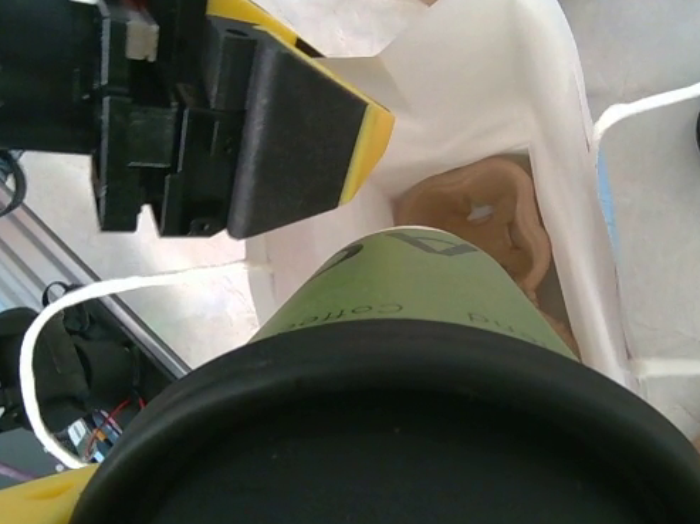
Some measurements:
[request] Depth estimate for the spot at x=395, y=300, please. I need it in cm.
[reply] 8.5 cm
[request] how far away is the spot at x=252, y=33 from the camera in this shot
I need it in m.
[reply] 0.153 m
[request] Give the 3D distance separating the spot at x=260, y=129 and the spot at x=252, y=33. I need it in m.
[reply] 0.025 m
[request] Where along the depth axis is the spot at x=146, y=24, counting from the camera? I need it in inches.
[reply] 5.7 in
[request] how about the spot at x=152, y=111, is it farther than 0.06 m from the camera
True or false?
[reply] true
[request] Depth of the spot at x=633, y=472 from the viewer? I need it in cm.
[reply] 6.2 cm
